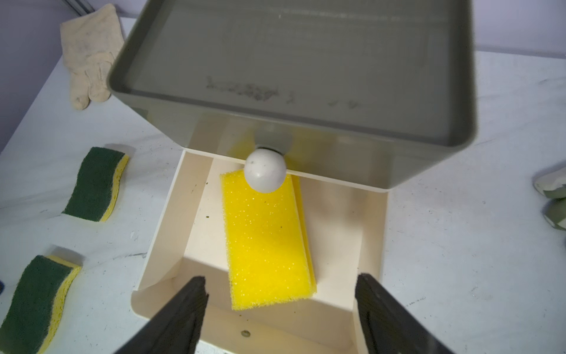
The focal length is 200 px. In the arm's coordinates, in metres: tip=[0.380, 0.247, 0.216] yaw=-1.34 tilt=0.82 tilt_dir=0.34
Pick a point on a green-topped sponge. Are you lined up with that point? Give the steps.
Green-topped sponge: pixel (95, 193)
Going straight down, the gripper lands at: (291, 270)
Gap right in the picture ≈ -0.320 m
Gap up in the picture ≈ 0.093 m
Picture right, in the arm's axes = (cos(yaw), sin(yaw)) = (cos(-1.34), sin(-1.34)) = (0.229, -0.973)
Picture up, in the arm's axes = (-sin(yaw), cos(yaw)) = (0.973, 0.229)
Move = gap right * picture right + gap up * picture up = -0.320 * (0.229, -0.973) + 0.093 * (0.973, 0.229) = (0.017, 0.333) m
Goal = tip + move = (0.380, 0.247) + (0.017, 0.333) = (0.397, 0.580) m
Length of the move = sqrt(0.017^2 + 0.333^2) = 0.333 m
Lined up (within 0.02 m)? 0.333 >= 0.02, so no
